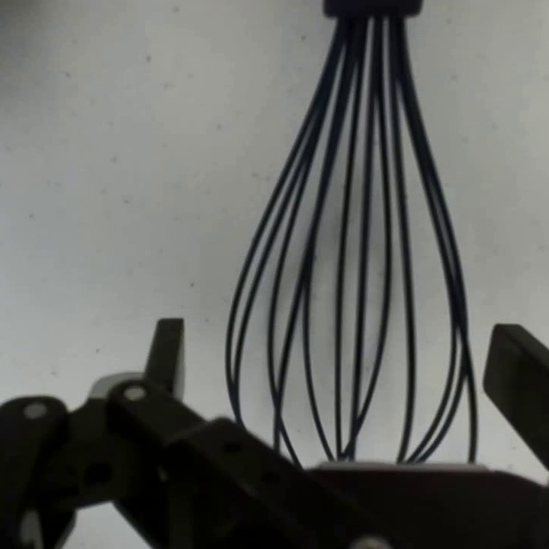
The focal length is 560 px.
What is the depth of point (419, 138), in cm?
15.7
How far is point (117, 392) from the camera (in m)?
0.114
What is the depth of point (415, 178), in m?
0.165
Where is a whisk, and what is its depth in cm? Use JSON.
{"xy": [363, 100], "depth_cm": 15.4}
